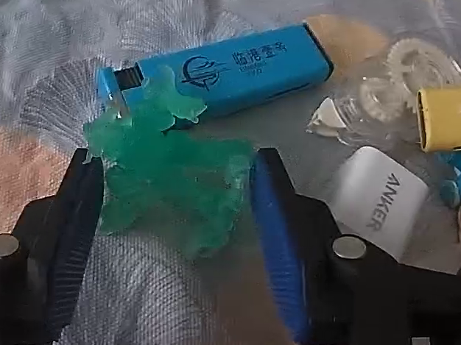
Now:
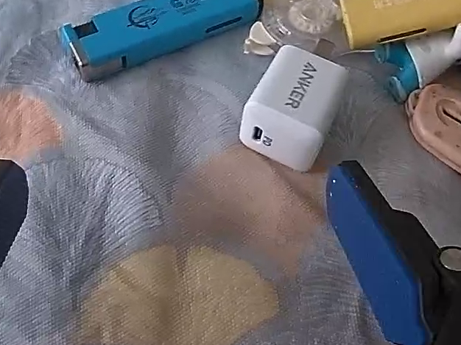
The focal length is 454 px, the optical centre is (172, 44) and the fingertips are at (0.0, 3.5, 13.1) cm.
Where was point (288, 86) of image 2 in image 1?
[371, 202]
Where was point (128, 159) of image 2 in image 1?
[170, 253]
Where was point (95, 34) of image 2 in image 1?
[141, 86]
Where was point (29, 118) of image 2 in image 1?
[48, 179]
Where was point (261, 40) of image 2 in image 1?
[329, 121]
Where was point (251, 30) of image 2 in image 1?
[319, 106]
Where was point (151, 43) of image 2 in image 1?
[207, 108]
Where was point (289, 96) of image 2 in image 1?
[371, 215]
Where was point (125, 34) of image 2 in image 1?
[178, 93]
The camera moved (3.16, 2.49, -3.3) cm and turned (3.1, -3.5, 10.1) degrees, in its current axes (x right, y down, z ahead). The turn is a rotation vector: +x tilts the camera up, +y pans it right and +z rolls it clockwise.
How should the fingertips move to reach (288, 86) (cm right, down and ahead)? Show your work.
Match in image 1: (371, 202)
Lens distortion: too large to triangulate
Estimated depth ≈ 13.6 cm
Right of the camera = (x - centre x) × depth / focal length = (288 - 172) × 13.6 / 454 = 3.5 cm
Down from the camera = (y - centre y) × depth / focal length = (86 - 44) × 13.6 / 454 = 1.3 cm
Offset = (right, down, depth) - fingertips = (3.5, 1.3, 13.6) - (0.0, 3.5, 13.1) = (3.5, -2.2, 0.5) cm
Would the fingertips close on that exact spot? no
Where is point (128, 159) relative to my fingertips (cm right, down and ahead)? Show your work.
Match in image 1: (170, 253)
Lens distortion: too large to triangulate
Estimated depth ≈ 14.8 cm
Right of the camera = (x - centre x) × depth / focal length = (128 - 172) × 14.8 / 454 = -1.4 cm
Down from the camera = (y - centre y) × depth / focal length = (159 - 44) × 14.8 / 454 = 3.7 cm
Offset = (right, down, depth) - fingertips = (-1.4, 3.7, 14.8) - (0.0, 3.5, 13.1) = (-1.4, 0.2, 1.7) cm
Would the fingertips close on that exact spot? no
